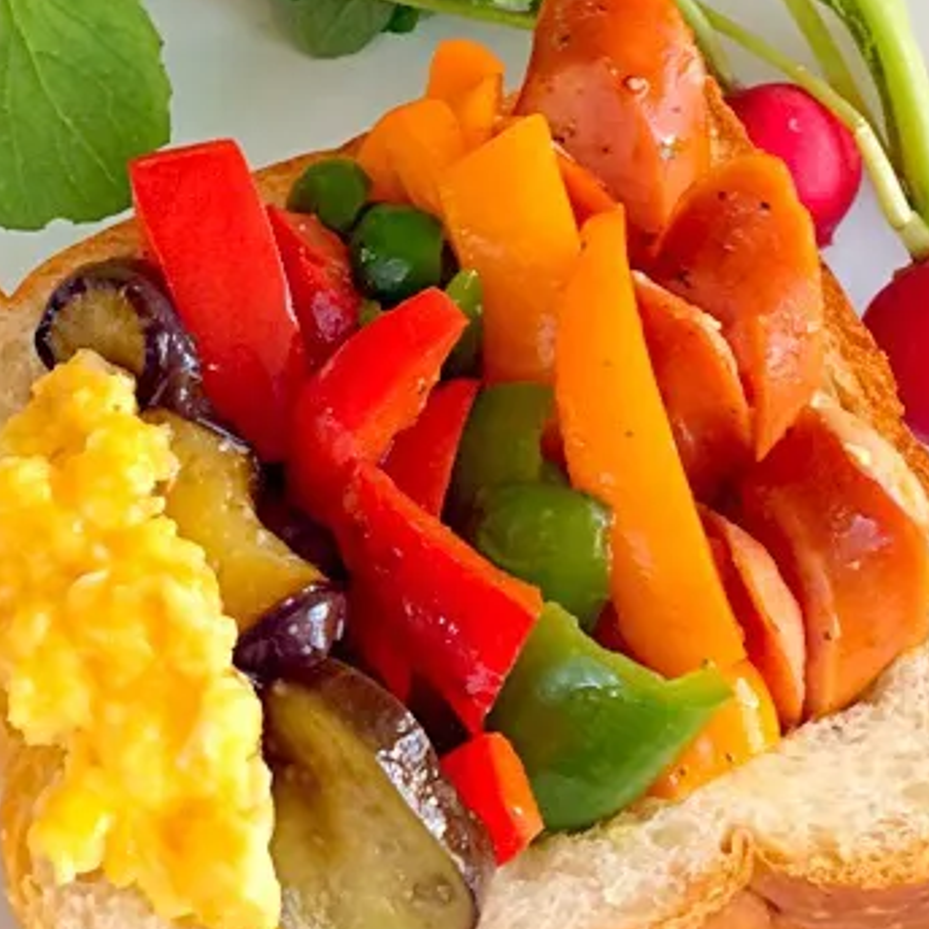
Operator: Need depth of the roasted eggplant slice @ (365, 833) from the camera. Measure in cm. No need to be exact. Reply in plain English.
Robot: Looking through the camera, the roasted eggplant slice @ (365, 833) is about 36cm away.
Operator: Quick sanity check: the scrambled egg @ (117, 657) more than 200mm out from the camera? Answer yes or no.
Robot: Yes.
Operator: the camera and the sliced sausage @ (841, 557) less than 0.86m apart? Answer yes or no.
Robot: Yes.
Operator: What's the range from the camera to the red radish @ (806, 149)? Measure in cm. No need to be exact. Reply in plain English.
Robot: Relative to the camera, the red radish @ (806, 149) sits at a depth of 42cm.
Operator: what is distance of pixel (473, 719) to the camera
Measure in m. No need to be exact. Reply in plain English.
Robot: The z-distance from the camera to pixel (473, 719) is 0.37m.
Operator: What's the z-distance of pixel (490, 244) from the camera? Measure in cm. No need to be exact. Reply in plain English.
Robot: Pixel (490, 244) has a depth from the camera of 40cm.
